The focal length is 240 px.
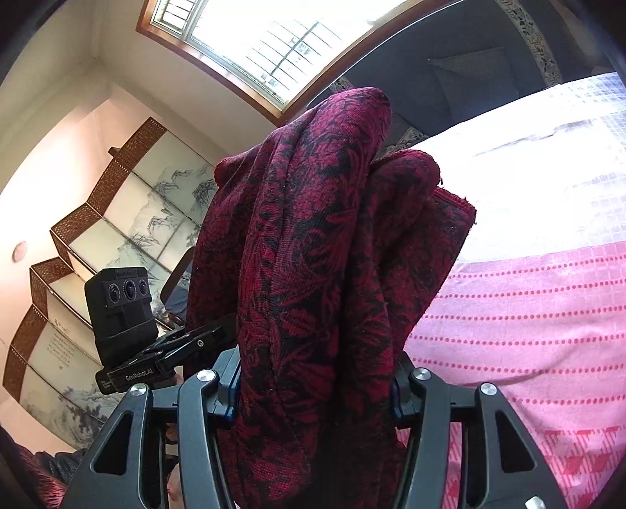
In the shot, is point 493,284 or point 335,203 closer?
point 335,203

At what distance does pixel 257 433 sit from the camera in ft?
0.235

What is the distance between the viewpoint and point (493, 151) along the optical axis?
0.226m

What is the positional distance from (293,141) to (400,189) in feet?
0.162

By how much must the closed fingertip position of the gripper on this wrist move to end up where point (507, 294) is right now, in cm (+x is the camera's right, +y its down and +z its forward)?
(15.1, -1.5, 1.3)

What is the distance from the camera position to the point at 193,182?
6.129 ft

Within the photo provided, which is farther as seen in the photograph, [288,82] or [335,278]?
[288,82]

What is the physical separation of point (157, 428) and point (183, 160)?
2284mm

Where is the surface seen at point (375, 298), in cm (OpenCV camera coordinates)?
(2.2, 1.1, 8.1)

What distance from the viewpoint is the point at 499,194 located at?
194mm

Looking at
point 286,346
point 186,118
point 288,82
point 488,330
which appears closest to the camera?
point 286,346

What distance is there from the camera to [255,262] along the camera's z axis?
0.278 ft

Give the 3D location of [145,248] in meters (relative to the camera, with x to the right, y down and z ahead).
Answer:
(-1.450, -0.153, 1.742)

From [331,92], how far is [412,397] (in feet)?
4.579

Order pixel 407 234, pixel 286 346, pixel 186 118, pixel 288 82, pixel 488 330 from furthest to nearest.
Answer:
pixel 186 118, pixel 288 82, pixel 488 330, pixel 407 234, pixel 286 346

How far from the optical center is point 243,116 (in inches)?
61.77

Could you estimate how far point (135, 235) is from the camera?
1681 mm

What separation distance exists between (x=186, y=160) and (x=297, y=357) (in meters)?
2.285

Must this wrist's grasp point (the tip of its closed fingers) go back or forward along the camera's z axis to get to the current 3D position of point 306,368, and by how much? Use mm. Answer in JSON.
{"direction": "back", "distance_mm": 54}

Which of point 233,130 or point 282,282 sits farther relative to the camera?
point 233,130

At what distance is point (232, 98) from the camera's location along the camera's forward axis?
1.439 m

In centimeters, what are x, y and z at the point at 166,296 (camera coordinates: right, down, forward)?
(-102.3, 21.5, 147.3)

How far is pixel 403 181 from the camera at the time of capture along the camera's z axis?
91mm

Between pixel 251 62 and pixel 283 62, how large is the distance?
0.275 metres

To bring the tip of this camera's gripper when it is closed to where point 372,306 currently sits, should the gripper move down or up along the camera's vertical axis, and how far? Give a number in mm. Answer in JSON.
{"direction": "up", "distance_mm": 23}

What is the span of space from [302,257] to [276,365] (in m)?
0.036

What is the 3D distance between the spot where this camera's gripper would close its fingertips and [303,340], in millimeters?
56
